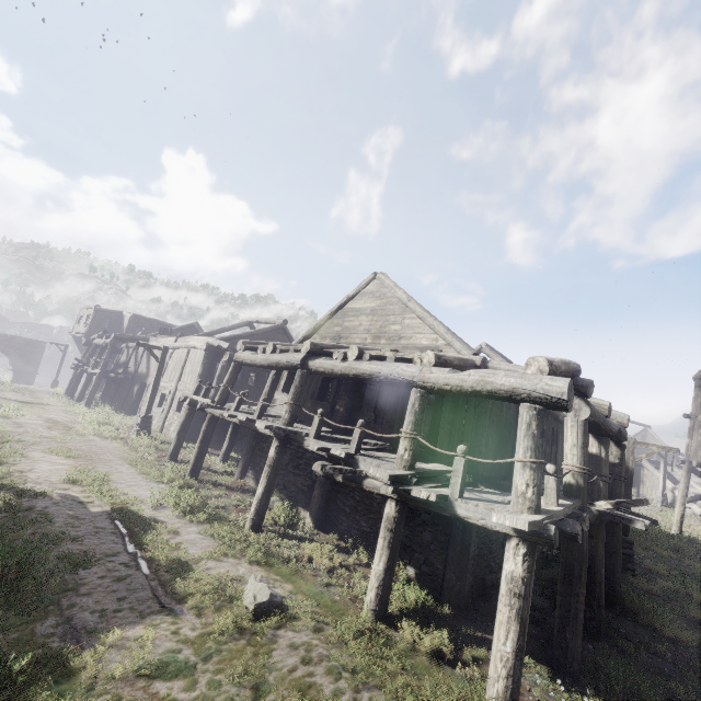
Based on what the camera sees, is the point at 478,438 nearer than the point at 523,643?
No

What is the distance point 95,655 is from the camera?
167 inches

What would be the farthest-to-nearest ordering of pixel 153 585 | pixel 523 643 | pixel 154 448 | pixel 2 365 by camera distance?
pixel 2 365, pixel 154 448, pixel 153 585, pixel 523 643

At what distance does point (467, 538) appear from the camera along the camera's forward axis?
26.4ft

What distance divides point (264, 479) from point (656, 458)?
178 ft

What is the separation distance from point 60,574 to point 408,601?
21.3ft

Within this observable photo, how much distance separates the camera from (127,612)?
5.32 m

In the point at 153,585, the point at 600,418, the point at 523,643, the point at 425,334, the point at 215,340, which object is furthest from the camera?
the point at 215,340

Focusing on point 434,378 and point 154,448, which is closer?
point 434,378

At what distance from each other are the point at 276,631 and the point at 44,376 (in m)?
97.8

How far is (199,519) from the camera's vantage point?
915 cm

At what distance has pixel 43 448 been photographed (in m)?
12.5

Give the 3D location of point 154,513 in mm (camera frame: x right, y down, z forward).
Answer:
(-5007, 4166, 8977)

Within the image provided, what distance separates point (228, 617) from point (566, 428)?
24.2 ft

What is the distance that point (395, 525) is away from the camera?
6977 millimetres

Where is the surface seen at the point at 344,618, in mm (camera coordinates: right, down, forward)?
(-109, 4853, 6352)

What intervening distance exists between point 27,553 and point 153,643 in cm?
345

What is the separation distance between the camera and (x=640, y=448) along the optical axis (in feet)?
146

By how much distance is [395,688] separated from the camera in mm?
4820

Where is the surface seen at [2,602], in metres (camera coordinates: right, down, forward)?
(-5.00, 3.63, 5.04)

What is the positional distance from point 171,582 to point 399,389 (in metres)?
7.22

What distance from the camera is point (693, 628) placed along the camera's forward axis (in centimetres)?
926

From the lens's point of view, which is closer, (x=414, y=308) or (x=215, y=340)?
(x=414, y=308)
